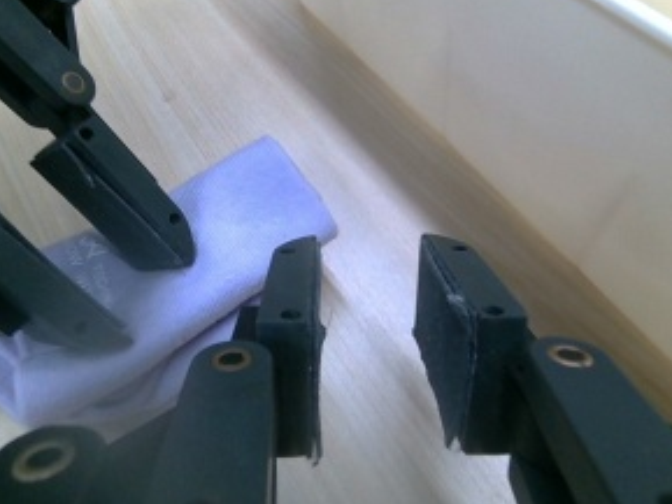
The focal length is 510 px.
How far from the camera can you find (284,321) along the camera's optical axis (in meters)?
0.071

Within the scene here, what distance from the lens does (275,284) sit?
0.080 meters

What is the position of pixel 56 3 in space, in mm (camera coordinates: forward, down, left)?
(109, -55, 62)

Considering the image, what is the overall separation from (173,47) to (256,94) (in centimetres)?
4.8

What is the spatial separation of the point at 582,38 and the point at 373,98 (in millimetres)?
98

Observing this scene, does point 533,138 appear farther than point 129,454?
Yes

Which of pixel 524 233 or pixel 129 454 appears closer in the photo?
pixel 129 454

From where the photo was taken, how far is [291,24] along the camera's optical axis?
208 mm

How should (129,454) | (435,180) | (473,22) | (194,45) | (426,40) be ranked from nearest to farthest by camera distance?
(129,454), (473,22), (426,40), (435,180), (194,45)

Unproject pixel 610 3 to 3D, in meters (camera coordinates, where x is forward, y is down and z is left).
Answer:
(0.085, -0.042, -0.046)

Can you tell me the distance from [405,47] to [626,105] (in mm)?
77

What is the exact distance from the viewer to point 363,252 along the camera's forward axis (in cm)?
15.3

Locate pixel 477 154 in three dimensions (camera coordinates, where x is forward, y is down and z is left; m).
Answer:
(0.152, -0.029, -0.043)

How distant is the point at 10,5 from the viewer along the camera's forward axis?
101mm

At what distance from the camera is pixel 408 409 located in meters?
0.130

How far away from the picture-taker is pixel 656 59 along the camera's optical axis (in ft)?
0.272

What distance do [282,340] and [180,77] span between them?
15.9cm

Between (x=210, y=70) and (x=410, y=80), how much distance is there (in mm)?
83

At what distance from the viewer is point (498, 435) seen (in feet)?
0.255

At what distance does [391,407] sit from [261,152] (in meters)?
0.076

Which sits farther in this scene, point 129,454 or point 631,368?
point 631,368

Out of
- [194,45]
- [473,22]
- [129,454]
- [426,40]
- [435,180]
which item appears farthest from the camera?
[194,45]

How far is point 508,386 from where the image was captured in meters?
0.075
